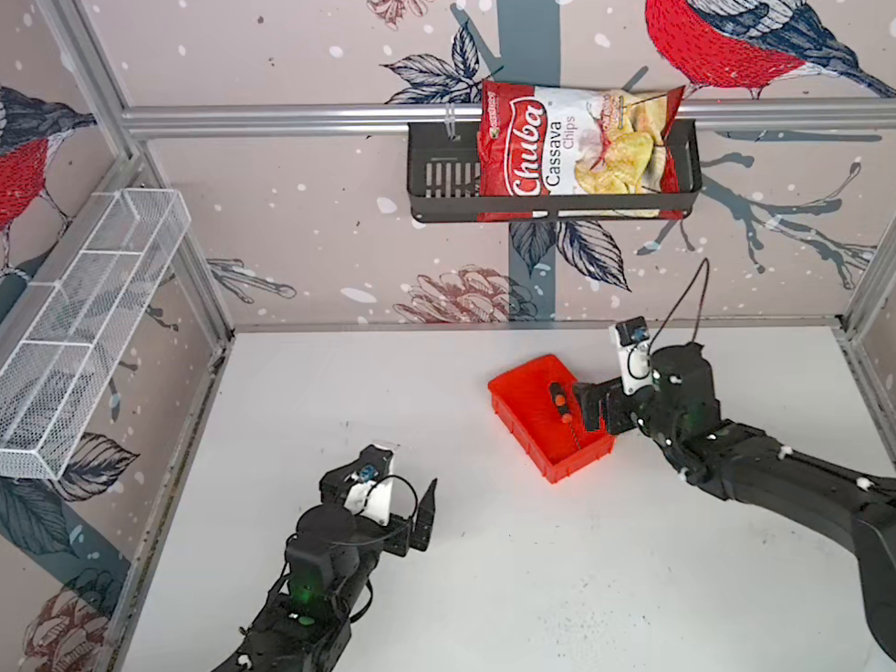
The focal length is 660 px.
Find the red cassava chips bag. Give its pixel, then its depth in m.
(536, 140), 0.891 m
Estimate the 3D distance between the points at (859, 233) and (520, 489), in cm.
72.4
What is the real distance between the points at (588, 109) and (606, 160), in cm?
7.0
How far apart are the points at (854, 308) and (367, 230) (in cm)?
89.9
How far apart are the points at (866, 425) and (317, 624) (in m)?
0.91
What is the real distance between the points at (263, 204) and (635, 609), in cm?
84.5
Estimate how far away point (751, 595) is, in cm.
90.3
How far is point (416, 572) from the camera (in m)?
0.93
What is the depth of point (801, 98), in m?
0.95
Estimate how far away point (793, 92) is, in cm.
95.3
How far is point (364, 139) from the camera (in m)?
1.00
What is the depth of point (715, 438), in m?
0.72
